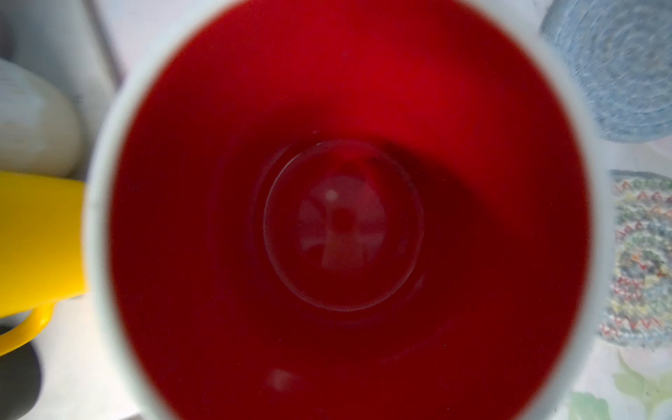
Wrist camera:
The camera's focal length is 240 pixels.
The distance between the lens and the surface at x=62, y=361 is 20.8 cm.
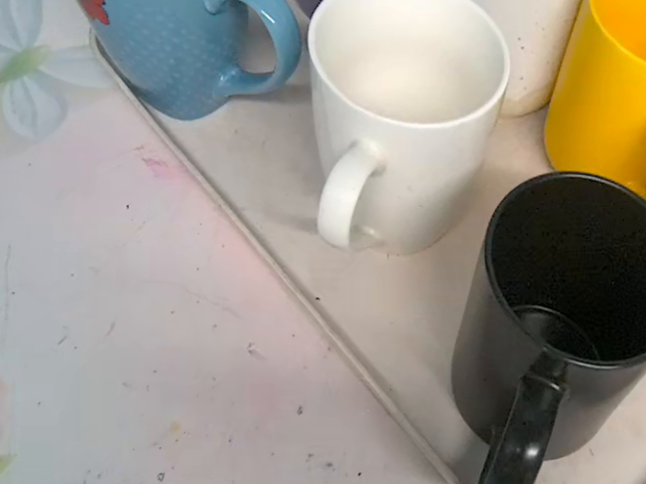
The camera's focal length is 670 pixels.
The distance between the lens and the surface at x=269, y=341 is 33.7 cm.
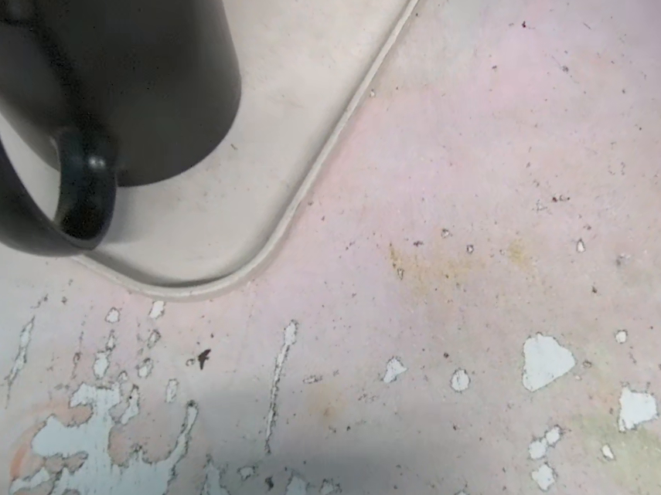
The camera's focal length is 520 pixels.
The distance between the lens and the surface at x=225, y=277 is 17.3 cm.
